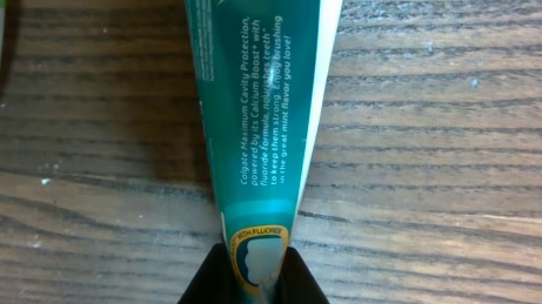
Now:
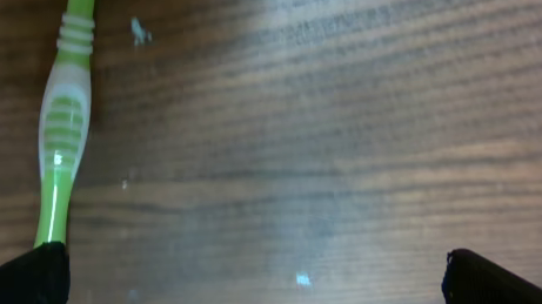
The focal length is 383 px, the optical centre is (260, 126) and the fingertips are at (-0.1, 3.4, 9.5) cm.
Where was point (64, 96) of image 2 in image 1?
out of view
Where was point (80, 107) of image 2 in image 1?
out of view
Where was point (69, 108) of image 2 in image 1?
out of view
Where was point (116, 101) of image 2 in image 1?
[46, 61]
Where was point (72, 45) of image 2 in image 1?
out of view
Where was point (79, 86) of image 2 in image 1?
out of view
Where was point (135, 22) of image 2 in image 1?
out of view
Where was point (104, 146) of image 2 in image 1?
[21, 121]
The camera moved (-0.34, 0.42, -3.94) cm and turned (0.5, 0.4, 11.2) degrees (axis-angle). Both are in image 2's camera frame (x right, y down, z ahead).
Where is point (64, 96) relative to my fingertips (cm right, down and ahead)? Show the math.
In image 1: out of view, so can't triangulate
Depth by eye ≈ 10.9 cm
Right of the camera = (x - centre x) × depth / focal length = (64 - 260) × 10.9 / 383 = -5.6 cm
Down from the camera = (y - centre y) × depth / focal length = (96 - 126) × 10.9 / 383 = -0.9 cm
Offset = (right, down, depth) - fingertips = (-5.6, -0.9, 10.9) - (-0.1, 3.4, 9.5) = (-5.5, -4.3, 1.4) cm
Between the fingers? no
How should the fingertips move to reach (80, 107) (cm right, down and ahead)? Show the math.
In image 1: out of view, so can't triangulate
Depth by eye ≈ 11.3 cm
Right of the camera = (x - centre x) × depth / focal length = (80 - 260) × 11.3 / 383 = -5.3 cm
Down from the camera = (y - centre y) × depth / focal length = (107 - 126) × 11.3 / 383 = -0.6 cm
Offset = (right, down, depth) - fingertips = (-5.3, -0.6, 11.3) - (-0.1, 3.4, 9.5) = (-5.2, -4.0, 1.8) cm
Between the fingers? no
